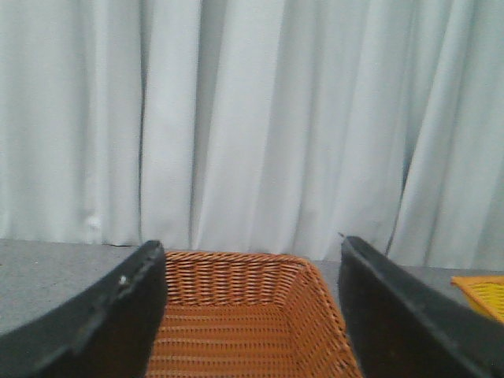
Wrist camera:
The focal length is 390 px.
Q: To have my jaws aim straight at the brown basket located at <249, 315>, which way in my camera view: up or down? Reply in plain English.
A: The answer is down.
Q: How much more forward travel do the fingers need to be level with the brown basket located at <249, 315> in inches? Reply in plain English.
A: 11.6 inches more.
